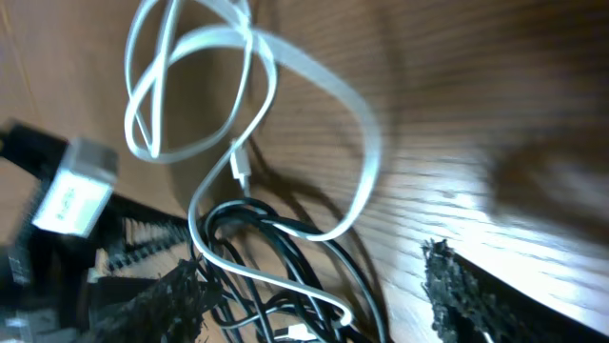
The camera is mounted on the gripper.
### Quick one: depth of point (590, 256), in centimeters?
Depth: 9.0 cm.

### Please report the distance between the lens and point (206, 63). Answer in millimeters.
Point (206, 63) sits about 203 mm away.

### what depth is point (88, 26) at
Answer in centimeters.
Estimated at 34.6 cm.

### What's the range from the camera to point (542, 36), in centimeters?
It's 8.5 cm away.

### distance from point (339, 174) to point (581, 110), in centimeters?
About 9.0 cm.

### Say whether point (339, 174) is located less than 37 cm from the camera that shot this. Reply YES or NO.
YES

